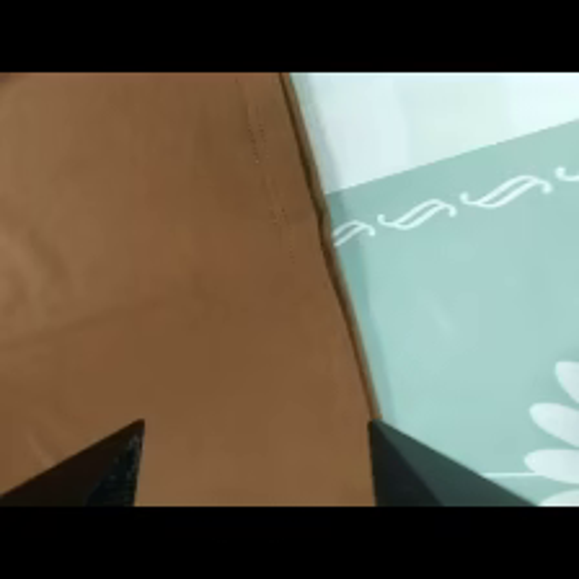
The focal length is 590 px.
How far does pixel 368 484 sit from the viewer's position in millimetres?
292

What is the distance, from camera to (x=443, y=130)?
24.1 centimetres

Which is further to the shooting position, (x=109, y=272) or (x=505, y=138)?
(x=109, y=272)

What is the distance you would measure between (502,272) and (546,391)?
0.052 meters

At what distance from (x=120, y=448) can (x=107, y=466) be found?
0.012m

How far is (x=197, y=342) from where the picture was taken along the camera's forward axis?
12.78 inches

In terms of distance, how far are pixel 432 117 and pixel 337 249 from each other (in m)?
0.069

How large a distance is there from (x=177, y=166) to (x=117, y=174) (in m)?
0.042

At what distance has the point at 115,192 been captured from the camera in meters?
0.335

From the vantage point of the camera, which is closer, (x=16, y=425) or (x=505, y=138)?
(x=505, y=138)

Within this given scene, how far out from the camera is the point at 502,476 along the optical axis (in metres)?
0.259

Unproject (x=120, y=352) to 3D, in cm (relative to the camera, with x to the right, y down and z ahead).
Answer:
(-7.9, 1.9, 35.5)

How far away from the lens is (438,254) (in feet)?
0.828

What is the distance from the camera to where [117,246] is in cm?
34.2

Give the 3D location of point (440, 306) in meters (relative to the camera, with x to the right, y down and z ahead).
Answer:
(0.082, -0.007, 0.256)

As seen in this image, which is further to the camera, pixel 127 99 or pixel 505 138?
pixel 127 99

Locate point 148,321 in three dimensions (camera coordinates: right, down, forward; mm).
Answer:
(-59, 0, 340)

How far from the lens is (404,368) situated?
272mm

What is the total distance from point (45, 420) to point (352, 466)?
0.214 metres

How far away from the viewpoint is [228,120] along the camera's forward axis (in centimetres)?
28.9

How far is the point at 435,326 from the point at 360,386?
1.84 inches
